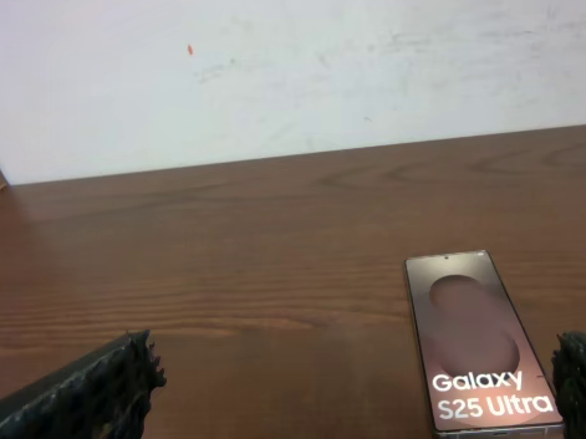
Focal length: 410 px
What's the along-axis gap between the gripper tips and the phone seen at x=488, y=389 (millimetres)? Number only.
108
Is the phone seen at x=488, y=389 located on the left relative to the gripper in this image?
no
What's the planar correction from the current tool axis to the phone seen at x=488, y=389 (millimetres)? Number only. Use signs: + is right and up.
91, -137
